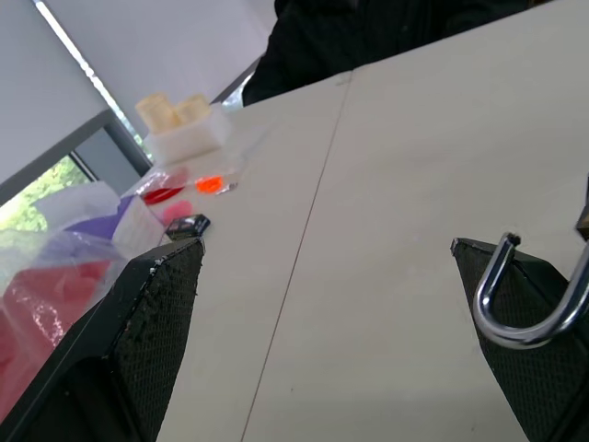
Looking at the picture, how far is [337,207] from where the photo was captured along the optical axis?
0.340m

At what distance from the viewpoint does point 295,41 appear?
0.920 metres

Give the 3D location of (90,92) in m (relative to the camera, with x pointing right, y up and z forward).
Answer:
(-0.520, 0.332, 0.916)

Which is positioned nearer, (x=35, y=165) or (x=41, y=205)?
(x=41, y=205)

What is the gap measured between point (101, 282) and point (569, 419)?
0.282 m

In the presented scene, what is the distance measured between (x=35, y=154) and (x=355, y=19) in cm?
76.9

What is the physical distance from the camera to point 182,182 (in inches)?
22.41

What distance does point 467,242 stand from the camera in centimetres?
9.2

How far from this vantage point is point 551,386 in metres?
0.062

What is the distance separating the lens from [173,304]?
3.06 inches

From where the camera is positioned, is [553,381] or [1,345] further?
[1,345]

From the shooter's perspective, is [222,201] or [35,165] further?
[35,165]

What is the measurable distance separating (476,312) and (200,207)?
0.430 m

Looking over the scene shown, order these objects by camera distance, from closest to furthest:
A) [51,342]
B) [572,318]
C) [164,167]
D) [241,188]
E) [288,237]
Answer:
[572,318] < [51,342] < [288,237] < [241,188] < [164,167]

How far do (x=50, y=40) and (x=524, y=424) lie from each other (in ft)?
3.583

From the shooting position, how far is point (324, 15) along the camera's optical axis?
879 millimetres

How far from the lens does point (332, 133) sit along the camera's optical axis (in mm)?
478

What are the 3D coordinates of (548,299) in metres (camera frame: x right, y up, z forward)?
(0.045, -0.014, 0.064)

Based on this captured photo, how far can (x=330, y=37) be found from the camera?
0.871 m

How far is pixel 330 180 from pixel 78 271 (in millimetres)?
245

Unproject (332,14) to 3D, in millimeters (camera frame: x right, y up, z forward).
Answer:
(92, 504, 869)

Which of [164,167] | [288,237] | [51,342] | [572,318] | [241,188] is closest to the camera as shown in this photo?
[572,318]

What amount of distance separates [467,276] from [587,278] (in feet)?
0.116
